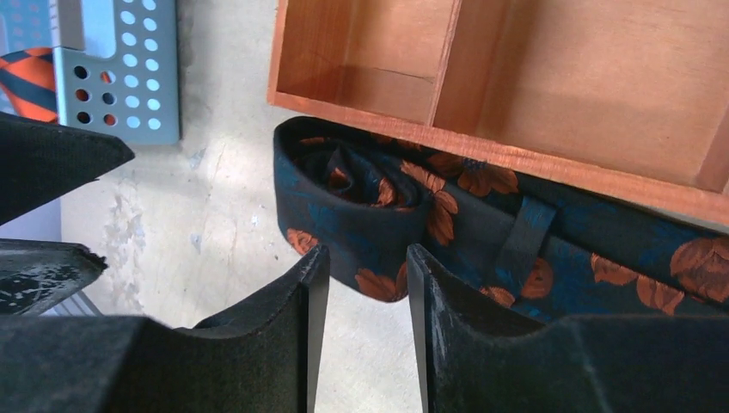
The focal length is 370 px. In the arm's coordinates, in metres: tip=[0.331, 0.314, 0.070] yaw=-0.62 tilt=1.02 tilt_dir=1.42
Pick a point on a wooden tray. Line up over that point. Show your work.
Wooden tray: pixel (563, 89)
Where the gripper would land: (373, 249)
Offset right in the image ≈ 0.063 m
Offset up in the image ≈ 0.063 m
Image right, in the arm's axes = (cos(yaw), sin(yaw)) = (cos(-0.62), sin(-0.62)) = (0.814, -0.581)
Image up, in the arm's axes = (-sin(yaw), cos(yaw)) = (0.581, 0.814)
Move = offset right × image right + offset up × image up = 0.063 × (0.814, -0.581) + 0.063 × (0.581, 0.814) = (0.088, 0.015) m
Goal = tip + move = (0.331, 0.314) + (0.088, 0.015) = (0.419, 0.329) m
Distance to move = √(0.088² + 0.015²) = 0.089 m
Lined up already (within 0.02 m)? 0.089 ≥ 0.02, so no
